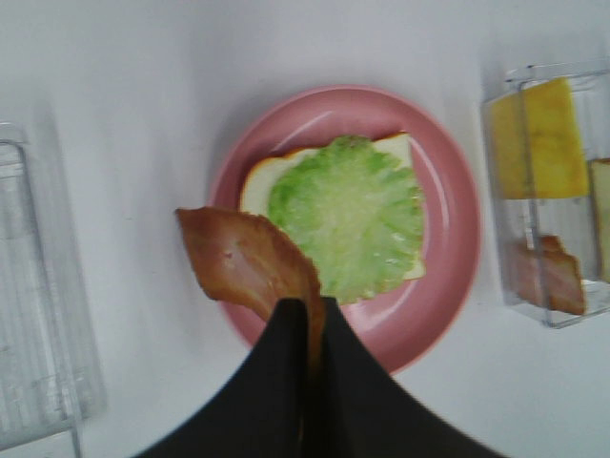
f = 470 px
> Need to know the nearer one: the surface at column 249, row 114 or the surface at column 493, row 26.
The surface at column 249, row 114
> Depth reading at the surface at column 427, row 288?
About 14.5 inches
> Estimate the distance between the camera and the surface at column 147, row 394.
About 12.5 inches
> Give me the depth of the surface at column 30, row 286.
About 11.7 inches
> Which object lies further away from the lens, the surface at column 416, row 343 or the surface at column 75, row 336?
The surface at column 416, row 343
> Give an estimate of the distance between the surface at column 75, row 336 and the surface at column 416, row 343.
About 9.3 inches
